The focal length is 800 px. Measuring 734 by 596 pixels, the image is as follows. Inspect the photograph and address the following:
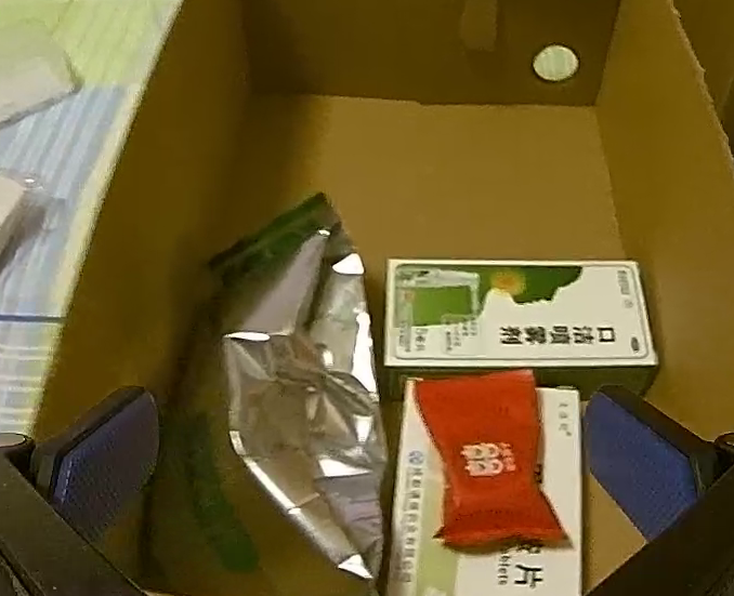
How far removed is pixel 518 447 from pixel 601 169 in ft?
0.655

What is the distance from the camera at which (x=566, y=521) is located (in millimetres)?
290

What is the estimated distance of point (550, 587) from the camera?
27.7 cm

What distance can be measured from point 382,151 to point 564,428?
7.76 inches

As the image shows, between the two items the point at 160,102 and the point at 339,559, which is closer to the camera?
the point at 339,559

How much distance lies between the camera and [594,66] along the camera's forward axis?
1.425ft

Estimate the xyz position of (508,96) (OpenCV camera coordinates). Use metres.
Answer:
(0.082, -0.115, 0.455)

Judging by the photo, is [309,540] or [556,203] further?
[556,203]

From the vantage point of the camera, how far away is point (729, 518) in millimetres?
77

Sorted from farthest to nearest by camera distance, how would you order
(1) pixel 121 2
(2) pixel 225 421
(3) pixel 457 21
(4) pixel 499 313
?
(1) pixel 121 2
(3) pixel 457 21
(4) pixel 499 313
(2) pixel 225 421

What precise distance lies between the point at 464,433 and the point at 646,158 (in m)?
0.157

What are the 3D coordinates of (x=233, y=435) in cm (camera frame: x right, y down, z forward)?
(-4.5, 4.7, 26.9)

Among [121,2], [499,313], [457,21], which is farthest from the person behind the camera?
[121,2]

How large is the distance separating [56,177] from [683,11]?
25.04 inches

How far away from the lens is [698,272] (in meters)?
0.287

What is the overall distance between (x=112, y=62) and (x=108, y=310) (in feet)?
0.956

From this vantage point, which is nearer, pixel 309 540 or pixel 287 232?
pixel 309 540

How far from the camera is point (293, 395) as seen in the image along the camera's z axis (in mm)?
290

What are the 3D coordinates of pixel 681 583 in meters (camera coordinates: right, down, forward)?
(0.028, 0.027, 0.067)

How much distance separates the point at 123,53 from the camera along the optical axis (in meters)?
0.494

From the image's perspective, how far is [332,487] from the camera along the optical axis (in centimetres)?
27.7

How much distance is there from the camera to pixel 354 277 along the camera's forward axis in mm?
330

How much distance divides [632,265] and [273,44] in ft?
0.754
